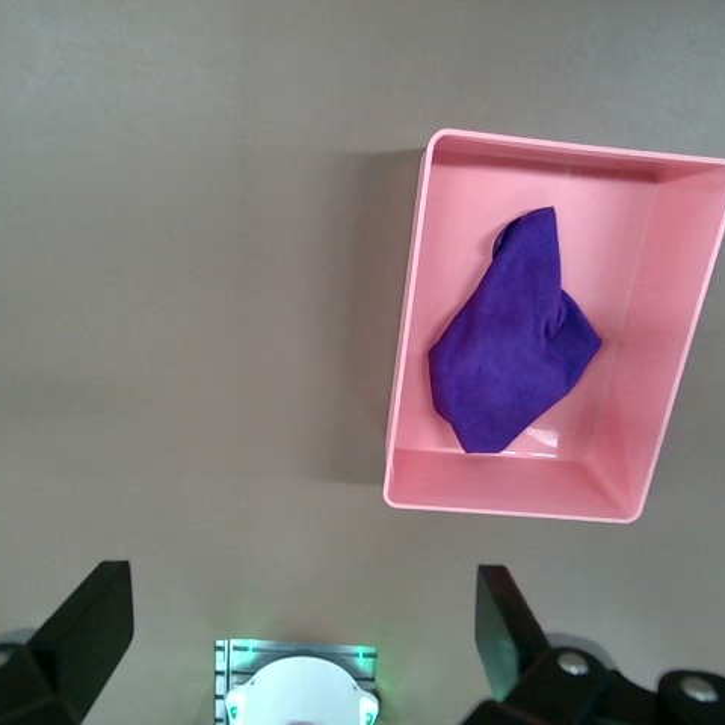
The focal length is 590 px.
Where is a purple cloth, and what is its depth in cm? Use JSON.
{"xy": [518, 346], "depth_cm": 55.7}
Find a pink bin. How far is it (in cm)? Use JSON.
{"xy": [642, 215], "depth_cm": 54.8}
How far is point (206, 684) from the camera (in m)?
0.723
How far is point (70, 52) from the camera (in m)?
0.492
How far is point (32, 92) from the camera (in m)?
0.501
